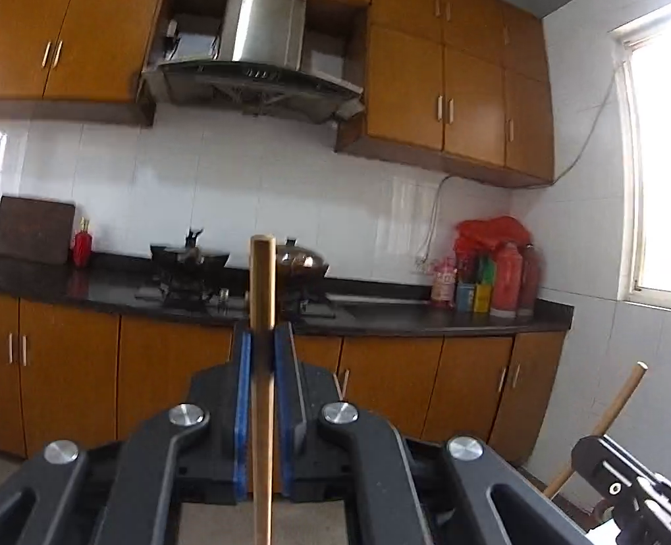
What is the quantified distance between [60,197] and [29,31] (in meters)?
0.793

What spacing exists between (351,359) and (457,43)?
1478 millimetres

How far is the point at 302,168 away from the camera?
1843 mm

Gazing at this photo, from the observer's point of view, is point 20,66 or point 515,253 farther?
point 515,253

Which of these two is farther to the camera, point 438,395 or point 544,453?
point 544,453

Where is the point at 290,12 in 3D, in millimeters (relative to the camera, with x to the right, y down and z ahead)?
(-149, -1098, 1455)

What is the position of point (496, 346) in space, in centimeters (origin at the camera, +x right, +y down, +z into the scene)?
(67.3, 31.1, 157.2)

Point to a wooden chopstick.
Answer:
[262,440]

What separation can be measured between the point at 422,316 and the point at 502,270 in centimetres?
46.2

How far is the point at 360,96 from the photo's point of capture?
145.6 centimetres

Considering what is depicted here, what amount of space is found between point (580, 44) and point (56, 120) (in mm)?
2646

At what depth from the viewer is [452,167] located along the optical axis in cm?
189.3

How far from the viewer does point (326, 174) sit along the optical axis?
188.0 centimetres

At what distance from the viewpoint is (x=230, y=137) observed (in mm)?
1733

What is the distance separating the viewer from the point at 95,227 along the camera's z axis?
62.48 inches

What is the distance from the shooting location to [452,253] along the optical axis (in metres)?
2.097

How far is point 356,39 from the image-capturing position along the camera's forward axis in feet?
5.407

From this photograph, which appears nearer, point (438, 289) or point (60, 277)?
point (60, 277)
